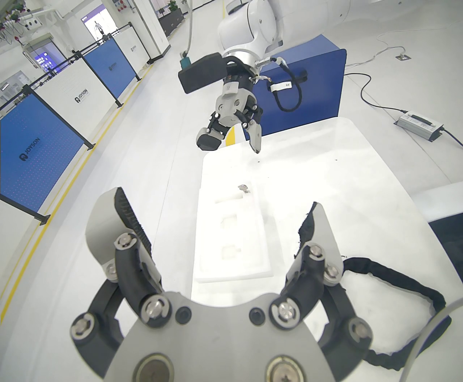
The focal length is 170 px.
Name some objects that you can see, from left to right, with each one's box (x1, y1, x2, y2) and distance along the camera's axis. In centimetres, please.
1. white barrier panel: [35, 59, 115, 139], 284.5 cm
2. small metal part: [71, 313, 95, 340], 6.2 cm
3. blue barrier panel: [85, 39, 136, 97], 354.4 cm
4. white barrier panel: [114, 27, 149, 73], 427.2 cm
5. small metal part: [114, 233, 137, 250], 8.5 cm
6. small metal part: [132, 353, 174, 382], 4.5 cm
7. small metal part: [140, 294, 170, 323], 5.9 cm
8. small metal part: [249, 307, 266, 326], 5.8 cm
9. small metal part: [266, 356, 305, 382], 4.4 cm
10. small metal part: [271, 298, 300, 329], 5.6 cm
11. small metal part: [310, 245, 323, 258], 8.4 cm
12. small metal part: [325, 264, 339, 279], 8.0 cm
13. small metal part: [348, 317, 373, 343], 6.0 cm

